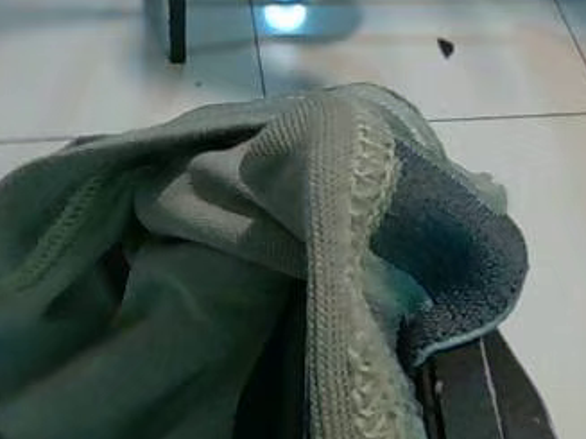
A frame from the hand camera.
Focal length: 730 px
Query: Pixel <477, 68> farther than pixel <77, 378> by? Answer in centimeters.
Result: 94.0
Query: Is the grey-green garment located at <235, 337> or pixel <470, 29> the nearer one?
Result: grey-green garment located at <235, 337>
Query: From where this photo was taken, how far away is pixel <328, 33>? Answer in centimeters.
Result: 108.4
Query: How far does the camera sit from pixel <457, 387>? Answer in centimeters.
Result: 7.6
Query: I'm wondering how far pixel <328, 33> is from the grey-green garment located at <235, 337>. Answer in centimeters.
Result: 101.9
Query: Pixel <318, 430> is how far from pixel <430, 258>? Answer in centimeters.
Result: 2.4
